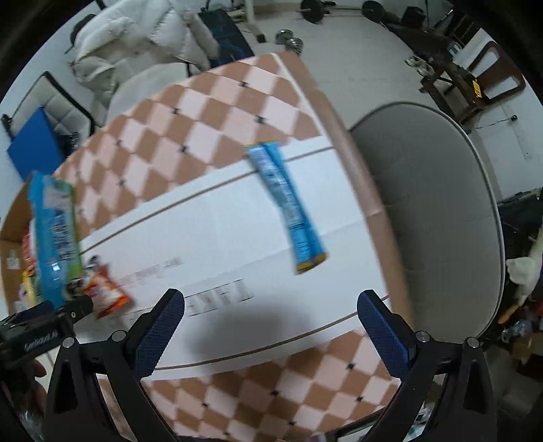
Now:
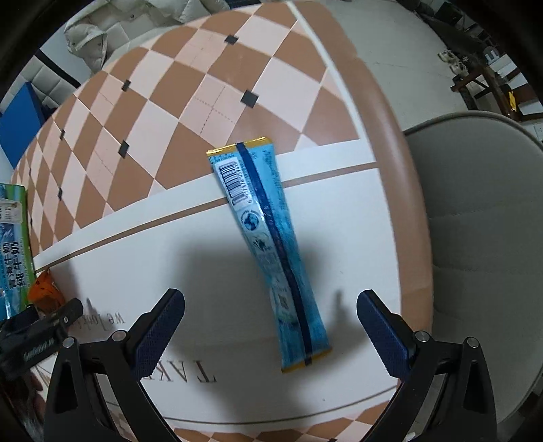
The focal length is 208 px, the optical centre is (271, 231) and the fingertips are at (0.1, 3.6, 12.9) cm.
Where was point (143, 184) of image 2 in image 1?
[199, 168]
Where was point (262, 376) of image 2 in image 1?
[285, 283]
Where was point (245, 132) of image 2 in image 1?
[260, 136]
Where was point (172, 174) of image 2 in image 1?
[221, 161]
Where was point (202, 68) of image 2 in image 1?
[227, 102]
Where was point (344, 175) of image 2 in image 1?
[315, 154]
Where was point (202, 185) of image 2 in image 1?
[241, 164]
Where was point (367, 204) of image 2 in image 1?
[330, 167]
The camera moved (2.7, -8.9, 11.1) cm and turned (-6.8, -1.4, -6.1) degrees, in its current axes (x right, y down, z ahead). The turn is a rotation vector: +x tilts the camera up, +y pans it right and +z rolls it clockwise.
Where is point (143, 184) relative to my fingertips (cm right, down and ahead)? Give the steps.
In image 1: (199, 168)
Lens distortion: too large to triangulate
Depth by eye: about 14.5 cm
Right of the camera: about -10.6 cm
Down from the camera: about -3.9 cm
Offset = (right, down, depth) - fingertips = (-10.6, -3.9, 14.5) - (0.1, 3.6, 12.9) = (-10.7, -7.5, 1.6) cm
Would the fingertips close on that exact spot? no
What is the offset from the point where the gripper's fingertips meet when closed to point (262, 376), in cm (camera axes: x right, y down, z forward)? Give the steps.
In image 1: (285, 283)
Lens distortion: too large to triangulate
Depth by eye: about 15.1 cm
Right of the camera: about -0.8 cm
Down from the camera: about 12.7 cm
Offset = (right, down, depth) - fingertips = (-0.8, 12.7, 15.1) - (0.1, 3.6, 12.9) = (-0.9, 9.1, 2.2) cm
Would the fingertips close on that exact spot? no
